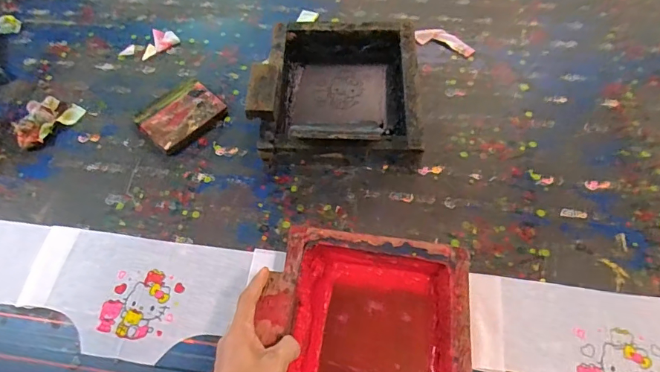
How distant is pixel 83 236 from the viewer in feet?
1.885

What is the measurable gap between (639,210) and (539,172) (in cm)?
12.9

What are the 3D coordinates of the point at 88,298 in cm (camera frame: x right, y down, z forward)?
(-30.7, 14.3, 53.3)

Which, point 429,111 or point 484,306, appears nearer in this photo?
point 484,306

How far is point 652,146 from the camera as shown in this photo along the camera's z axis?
603 mm

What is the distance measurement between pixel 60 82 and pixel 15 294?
14.86 inches

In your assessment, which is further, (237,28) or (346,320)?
(237,28)

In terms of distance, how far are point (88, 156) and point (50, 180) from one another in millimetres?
62

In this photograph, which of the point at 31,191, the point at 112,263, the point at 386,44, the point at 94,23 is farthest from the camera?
the point at 94,23

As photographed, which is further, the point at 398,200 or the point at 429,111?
the point at 429,111

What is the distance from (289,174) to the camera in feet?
2.003

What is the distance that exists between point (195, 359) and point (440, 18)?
2.221 feet

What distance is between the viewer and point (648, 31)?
2.321 feet

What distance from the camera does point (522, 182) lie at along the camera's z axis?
1.932ft

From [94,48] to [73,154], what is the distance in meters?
0.237

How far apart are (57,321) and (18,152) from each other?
11.54 inches

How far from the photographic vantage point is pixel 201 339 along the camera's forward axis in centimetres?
50.7

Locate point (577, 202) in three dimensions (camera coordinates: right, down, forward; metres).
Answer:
(0.336, 0.023, 0.567)

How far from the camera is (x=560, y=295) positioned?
50.4 centimetres

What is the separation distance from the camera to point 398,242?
1.670 feet

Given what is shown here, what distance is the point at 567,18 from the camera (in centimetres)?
73.8

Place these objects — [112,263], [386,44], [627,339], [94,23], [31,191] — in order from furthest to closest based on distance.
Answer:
1. [94,23]
2. [386,44]
3. [31,191]
4. [112,263]
5. [627,339]

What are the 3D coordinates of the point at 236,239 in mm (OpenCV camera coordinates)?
(-127, 72, 569)
